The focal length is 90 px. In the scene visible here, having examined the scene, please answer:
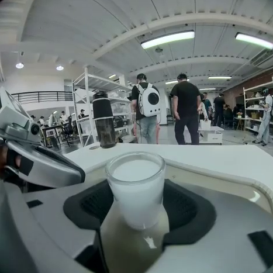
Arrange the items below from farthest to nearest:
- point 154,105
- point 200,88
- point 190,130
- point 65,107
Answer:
point 65,107
point 200,88
point 190,130
point 154,105

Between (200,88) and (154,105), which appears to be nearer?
(154,105)

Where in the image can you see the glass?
(135, 186)

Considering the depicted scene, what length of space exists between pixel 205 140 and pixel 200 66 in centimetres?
349.4

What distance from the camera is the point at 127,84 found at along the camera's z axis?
3.369 meters

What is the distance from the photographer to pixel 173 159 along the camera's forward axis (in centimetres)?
23.0

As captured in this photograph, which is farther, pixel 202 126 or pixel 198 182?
pixel 202 126

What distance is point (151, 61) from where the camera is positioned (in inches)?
108.42

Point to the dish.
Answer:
[234,189]

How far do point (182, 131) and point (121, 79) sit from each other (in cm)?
313.0

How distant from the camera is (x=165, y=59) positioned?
2.461 m

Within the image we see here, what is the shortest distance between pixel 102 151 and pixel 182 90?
1.620 m

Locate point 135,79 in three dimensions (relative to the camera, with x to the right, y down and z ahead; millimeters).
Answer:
(-72, -2845, 3985)

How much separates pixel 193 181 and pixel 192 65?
4744 mm

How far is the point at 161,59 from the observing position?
2.594 meters

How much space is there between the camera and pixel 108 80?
76.50 inches

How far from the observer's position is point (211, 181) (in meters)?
0.124

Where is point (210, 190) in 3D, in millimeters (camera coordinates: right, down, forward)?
(123, 91, 106)

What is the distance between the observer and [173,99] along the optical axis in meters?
1.434
